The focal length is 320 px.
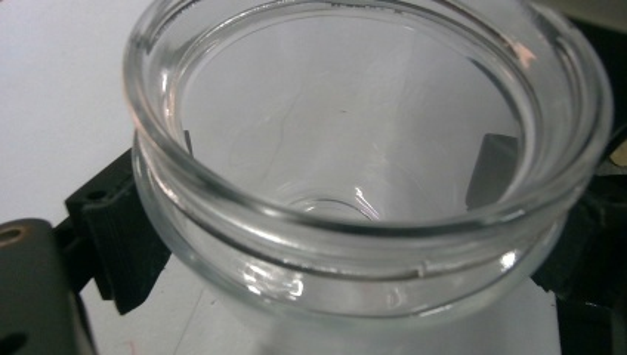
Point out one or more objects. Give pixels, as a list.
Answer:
- open glass jar [370, 170]

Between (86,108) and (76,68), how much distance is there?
0.05 meters

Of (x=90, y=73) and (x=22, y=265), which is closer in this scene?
(x=22, y=265)

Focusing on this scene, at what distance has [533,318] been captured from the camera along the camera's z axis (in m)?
0.18

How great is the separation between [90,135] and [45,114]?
0.144 feet

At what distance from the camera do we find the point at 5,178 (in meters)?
0.21

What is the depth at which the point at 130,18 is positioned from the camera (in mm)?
306

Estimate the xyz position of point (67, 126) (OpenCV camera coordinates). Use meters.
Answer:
(-0.185, -0.039, 0.239)

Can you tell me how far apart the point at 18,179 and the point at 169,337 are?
15.4cm

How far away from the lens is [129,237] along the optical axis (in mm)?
71

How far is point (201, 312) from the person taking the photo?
17.8 cm

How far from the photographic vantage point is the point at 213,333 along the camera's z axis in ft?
0.57

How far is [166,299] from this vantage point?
7.12 inches

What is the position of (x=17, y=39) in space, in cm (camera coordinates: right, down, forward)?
(-26.2, -12.3, 28.3)

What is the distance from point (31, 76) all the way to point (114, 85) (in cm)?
6.9

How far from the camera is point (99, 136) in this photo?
0.23m

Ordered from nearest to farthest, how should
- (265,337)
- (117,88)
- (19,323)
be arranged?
1. (19,323)
2. (265,337)
3. (117,88)

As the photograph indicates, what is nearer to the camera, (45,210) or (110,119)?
(45,210)
